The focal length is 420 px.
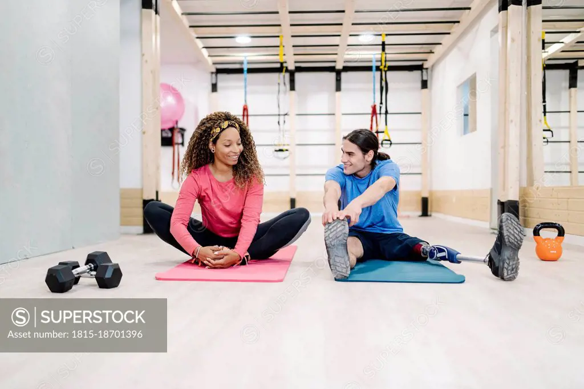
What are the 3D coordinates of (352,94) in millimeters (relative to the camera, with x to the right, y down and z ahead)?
(1017, -1666, 7070)

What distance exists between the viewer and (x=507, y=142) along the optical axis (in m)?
3.74

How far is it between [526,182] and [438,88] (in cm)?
322

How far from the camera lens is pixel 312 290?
1.71 m

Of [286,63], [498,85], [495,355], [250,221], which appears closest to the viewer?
[495,355]

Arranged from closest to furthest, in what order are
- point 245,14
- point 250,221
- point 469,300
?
point 469,300 < point 250,221 < point 245,14

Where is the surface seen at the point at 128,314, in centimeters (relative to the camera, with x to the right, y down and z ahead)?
(-50, 36, 128)

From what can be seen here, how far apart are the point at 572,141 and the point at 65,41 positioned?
386cm

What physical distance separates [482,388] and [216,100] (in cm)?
665

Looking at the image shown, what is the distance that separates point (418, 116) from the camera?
23.1 ft

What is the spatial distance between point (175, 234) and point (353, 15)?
12.9 feet

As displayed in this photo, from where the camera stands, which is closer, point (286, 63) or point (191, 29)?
point (191, 29)

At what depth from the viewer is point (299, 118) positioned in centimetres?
712

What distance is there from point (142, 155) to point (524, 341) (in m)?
3.89

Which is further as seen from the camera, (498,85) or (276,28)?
(276,28)

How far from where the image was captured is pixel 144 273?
2.08m

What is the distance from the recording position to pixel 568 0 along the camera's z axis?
3451mm

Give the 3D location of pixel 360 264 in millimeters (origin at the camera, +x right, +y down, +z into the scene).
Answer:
(352, 361, 2184)

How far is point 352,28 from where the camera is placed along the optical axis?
17.7 ft

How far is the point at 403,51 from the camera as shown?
6.34 metres

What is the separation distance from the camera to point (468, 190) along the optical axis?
5281 mm

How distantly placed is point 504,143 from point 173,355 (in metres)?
3.64

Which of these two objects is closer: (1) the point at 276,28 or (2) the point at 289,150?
(1) the point at 276,28
